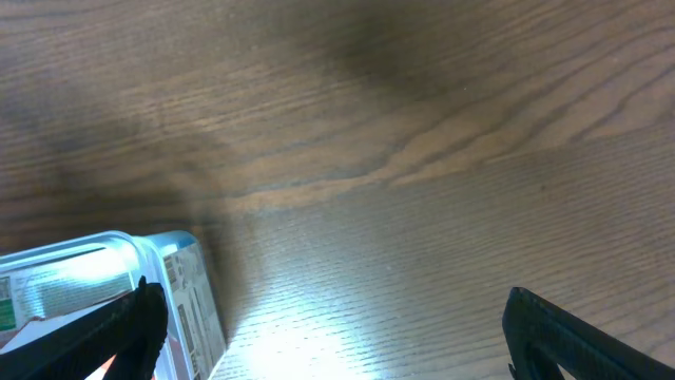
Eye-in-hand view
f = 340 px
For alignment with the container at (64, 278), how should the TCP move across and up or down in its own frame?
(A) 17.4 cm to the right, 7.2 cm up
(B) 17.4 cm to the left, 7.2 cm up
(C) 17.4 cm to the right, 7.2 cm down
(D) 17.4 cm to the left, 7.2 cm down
D

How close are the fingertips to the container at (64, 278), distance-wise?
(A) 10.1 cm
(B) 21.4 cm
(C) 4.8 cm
B

